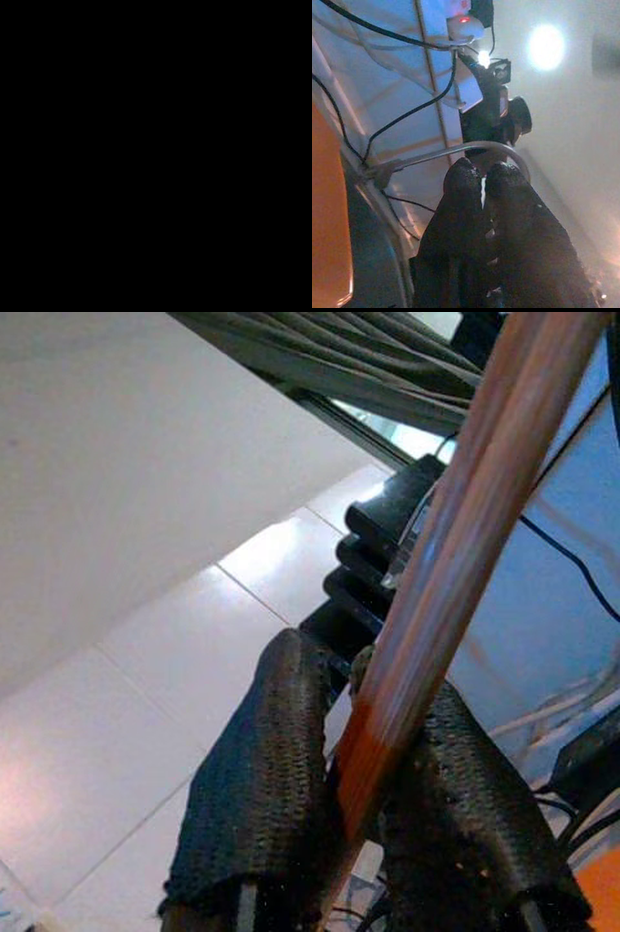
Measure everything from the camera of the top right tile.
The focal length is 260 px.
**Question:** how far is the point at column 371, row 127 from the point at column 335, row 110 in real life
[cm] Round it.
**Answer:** 9

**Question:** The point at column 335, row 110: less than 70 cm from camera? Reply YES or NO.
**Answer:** YES.

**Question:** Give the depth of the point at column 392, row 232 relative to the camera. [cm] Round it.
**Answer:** 66

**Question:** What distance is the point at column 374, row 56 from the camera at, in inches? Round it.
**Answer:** 16

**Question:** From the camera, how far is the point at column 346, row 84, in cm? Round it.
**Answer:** 45

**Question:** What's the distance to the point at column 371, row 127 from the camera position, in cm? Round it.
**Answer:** 53

